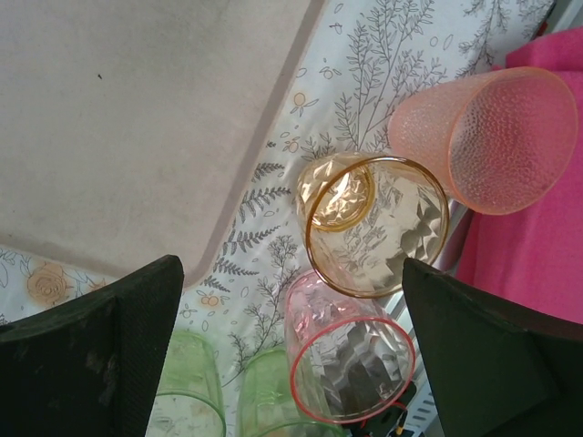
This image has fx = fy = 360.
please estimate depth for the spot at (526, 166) about 21.1 cm
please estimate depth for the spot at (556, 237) about 27.0 cm
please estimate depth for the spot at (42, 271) about 26.1 cm
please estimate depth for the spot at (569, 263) about 28.3 cm
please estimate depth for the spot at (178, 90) about 23.5 cm
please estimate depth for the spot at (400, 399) about 35.1 cm
